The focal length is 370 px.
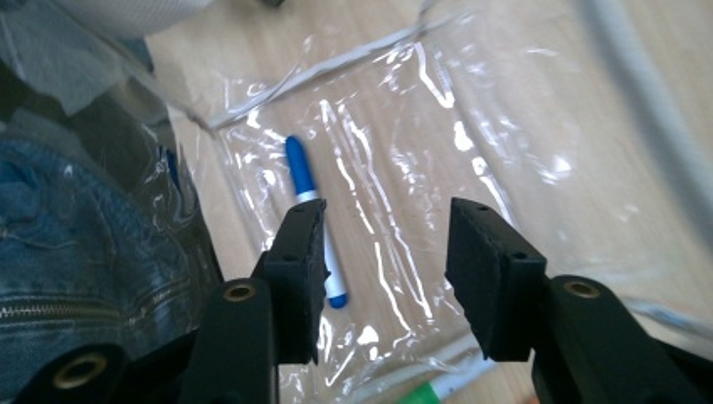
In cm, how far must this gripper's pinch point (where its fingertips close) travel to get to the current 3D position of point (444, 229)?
18.2

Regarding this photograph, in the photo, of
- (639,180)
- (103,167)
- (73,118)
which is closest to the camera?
(639,180)

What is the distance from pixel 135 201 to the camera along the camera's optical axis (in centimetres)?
32.4

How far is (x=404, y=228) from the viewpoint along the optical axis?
0.934ft

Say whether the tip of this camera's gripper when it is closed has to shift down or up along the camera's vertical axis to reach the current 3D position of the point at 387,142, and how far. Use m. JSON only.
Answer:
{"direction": "up", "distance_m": 0.054}

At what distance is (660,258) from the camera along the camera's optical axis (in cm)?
27.8

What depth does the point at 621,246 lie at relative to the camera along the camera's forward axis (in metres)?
0.280

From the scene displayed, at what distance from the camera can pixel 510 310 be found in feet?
0.238

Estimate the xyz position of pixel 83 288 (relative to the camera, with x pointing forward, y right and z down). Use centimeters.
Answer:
(25.8, -19.4, 6.2)

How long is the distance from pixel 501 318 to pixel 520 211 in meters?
0.234

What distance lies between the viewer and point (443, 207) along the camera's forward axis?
0.938 ft

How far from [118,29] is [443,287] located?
0.816ft

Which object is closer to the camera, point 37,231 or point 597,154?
point 37,231

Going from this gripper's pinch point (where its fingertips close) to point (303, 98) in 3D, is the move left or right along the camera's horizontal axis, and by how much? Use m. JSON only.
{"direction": "left", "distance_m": 0.052}

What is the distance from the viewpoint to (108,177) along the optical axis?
0.334 metres

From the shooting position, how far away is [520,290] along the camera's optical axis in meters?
0.071

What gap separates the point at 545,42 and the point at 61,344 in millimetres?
415

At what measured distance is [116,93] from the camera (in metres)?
0.326

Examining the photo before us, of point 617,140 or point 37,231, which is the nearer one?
point 37,231

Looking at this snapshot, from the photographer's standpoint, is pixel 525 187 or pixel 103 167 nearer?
pixel 525 187

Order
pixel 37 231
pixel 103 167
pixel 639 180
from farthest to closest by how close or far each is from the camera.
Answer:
1. pixel 103 167
2. pixel 639 180
3. pixel 37 231

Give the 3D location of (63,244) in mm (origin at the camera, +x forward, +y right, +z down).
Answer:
(263, -212, 31)

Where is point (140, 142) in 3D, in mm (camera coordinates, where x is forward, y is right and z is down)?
(318, -188, -52)

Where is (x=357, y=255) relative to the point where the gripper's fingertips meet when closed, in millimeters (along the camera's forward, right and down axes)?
(171, -8, 35)

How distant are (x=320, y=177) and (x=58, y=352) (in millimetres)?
205

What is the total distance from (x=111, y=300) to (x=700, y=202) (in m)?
0.464

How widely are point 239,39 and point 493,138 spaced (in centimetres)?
22.7
